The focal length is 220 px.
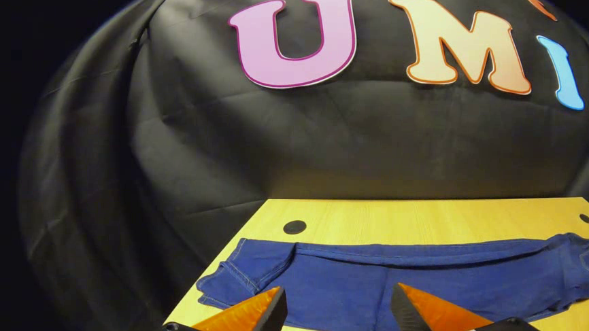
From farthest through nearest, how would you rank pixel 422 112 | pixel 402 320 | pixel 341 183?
pixel 341 183
pixel 422 112
pixel 402 320

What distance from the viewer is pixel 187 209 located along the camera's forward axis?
26.85 inches

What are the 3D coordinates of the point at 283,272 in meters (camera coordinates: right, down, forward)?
(-0.027, 0.211, 0.340)

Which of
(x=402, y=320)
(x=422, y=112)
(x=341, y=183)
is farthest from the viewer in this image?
(x=341, y=183)

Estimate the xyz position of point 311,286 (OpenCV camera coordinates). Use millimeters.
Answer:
(20, 217, 296)

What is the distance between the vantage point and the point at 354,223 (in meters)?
0.454

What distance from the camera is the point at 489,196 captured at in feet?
1.298

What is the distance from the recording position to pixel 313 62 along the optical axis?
0.411 m

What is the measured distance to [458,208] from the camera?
405 millimetres

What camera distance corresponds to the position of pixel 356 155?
482 mm

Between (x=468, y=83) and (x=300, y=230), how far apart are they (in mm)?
525

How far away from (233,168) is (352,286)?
0.466 m

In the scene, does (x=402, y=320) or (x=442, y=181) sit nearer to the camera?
(x=402, y=320)

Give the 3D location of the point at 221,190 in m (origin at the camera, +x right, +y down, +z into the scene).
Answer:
(-0.226, 0.079, 0.638)

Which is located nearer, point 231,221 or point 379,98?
point 379,98

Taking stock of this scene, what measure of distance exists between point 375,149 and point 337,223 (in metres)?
0.210

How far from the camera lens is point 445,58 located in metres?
0.310

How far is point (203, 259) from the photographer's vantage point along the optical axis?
749 mm

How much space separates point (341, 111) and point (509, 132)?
1.313ft

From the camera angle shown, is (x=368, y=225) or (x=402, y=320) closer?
(x=402, y=320)

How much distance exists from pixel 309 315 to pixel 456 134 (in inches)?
19.09

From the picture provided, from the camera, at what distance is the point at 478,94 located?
1.024 ft

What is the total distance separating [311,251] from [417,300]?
0.989 feet
